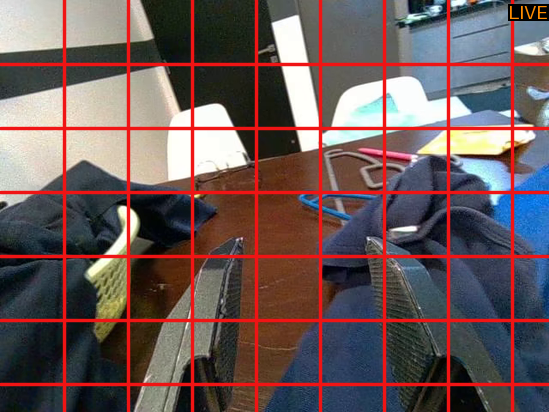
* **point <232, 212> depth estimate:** 59.1 centimeters
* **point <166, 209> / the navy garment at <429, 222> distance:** 37.8 centimeters
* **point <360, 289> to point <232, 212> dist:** 33.5 centimeters
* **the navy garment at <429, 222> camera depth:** 27.8 centimeters
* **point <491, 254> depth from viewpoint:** 24.2 centimeters
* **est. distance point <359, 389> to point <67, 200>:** 36.9 centimeters
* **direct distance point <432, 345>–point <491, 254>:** 20.9 centimeters
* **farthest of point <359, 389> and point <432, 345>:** point <359, 389>
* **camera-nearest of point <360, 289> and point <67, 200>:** point <360, 289>
